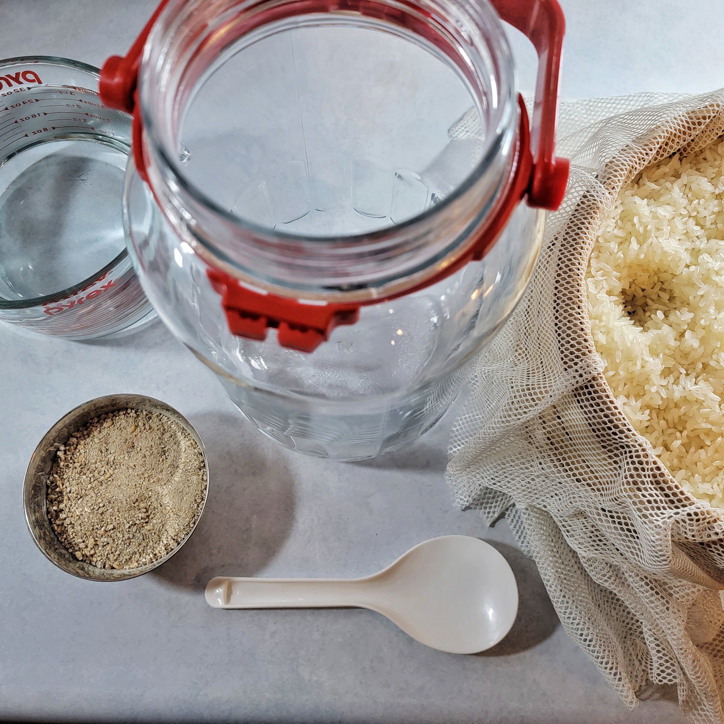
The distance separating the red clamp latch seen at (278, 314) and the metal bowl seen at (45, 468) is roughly 23.5 cm.
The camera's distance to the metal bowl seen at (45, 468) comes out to 56.8 cm.
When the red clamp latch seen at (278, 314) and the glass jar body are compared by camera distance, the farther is the glass jar body.
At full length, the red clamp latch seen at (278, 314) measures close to 5.8 cm.
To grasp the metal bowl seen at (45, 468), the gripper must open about 10.2 cm.
